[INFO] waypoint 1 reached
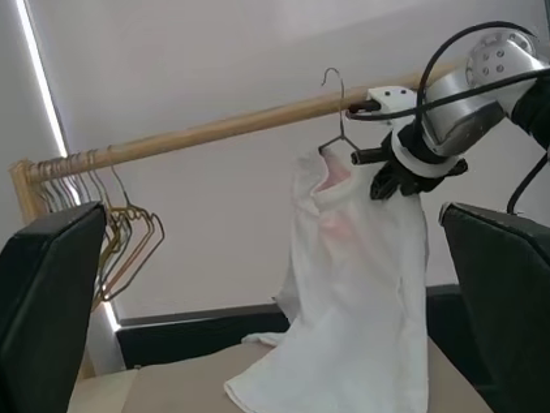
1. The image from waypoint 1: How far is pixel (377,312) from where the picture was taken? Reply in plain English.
Maybe 24.6 in.
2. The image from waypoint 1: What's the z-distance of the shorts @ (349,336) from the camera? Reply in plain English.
Maybe 25.0 in.
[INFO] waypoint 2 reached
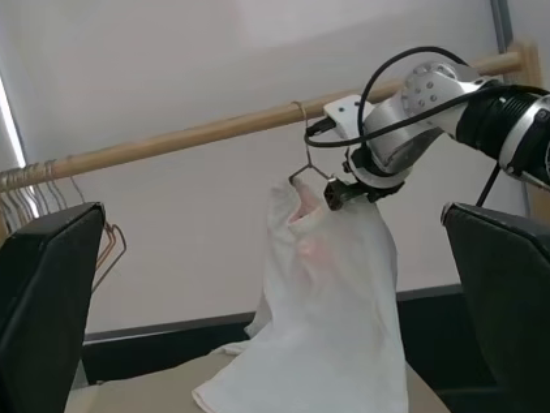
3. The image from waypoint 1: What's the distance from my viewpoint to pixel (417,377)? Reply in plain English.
Pixel (417,377) sits about 21.7 in away.
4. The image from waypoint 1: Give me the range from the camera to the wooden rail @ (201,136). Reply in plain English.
It's 30.2 in away.
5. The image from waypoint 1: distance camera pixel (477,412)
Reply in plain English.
Its depth is about 19.7 in.
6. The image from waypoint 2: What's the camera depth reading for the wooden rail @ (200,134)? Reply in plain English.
That's 29.2 in.
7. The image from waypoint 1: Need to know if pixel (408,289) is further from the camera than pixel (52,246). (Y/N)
Y
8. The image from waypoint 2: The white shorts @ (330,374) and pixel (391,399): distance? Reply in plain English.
I get 3.3 in.
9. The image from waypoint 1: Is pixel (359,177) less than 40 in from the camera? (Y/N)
Y
